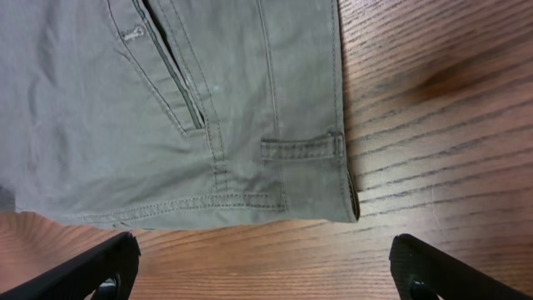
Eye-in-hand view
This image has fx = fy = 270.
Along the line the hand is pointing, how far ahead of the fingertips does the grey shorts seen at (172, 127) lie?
116 mm
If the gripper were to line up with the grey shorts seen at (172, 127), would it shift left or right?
left
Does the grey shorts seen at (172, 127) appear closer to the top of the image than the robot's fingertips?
yes
